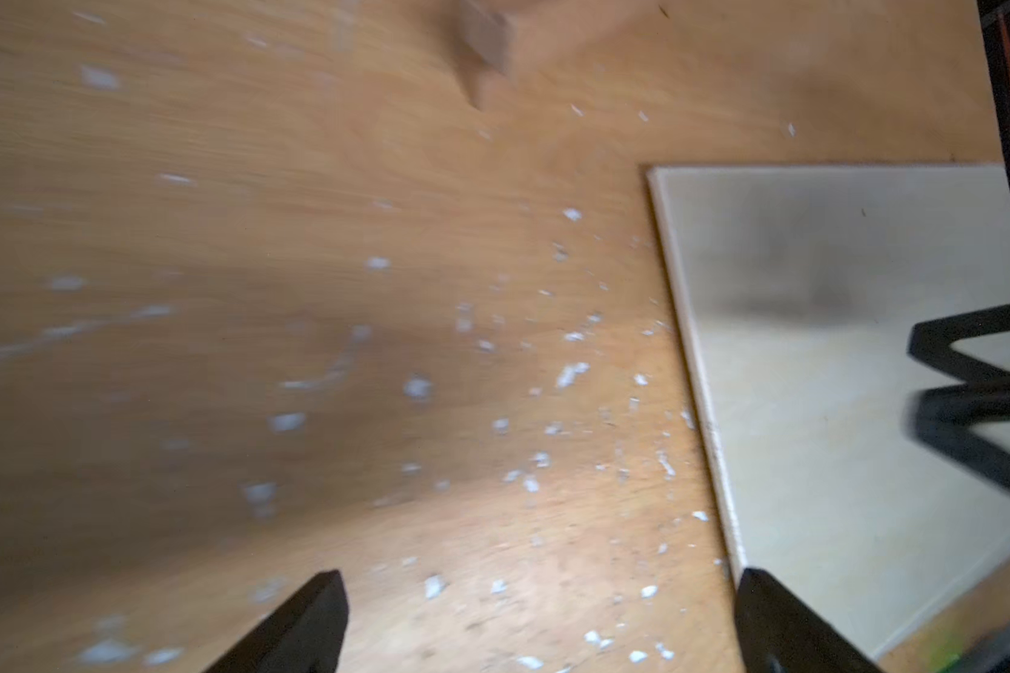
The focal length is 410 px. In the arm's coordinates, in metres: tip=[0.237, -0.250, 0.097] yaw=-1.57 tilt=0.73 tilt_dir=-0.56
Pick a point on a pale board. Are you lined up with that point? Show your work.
Pale board: pixel (815, 257)
Spot straight below the gripper: (442, 514)
Error right in the image ≈ 0.256 m
Error up in the image ≈ 0.143 m
Image right, in the arm's axes = (cos(yaw), sin(yaw)) = (cos(-1.57), sin(-1.57)) = (0.001, -1.000)
Image up, in the arm's axes = (-sin(yaw), cos(yaw)) = (1.000, 0.001)
Move = error right × image right + error up × image up = 0.256 × (0.001, -1.000) + 0.143 × (1.000, 0.001) = (0.143, -0.256) m
New position = tip + move = (0.237, -0.250) + (0.143, -0.256) = (0.380, -0.506) m
Length of the move = √(0.143² + (-0.256)²) = 0.293 m
Lined up (within 0.02 m)? 0.293 ≥ 0.02, so no
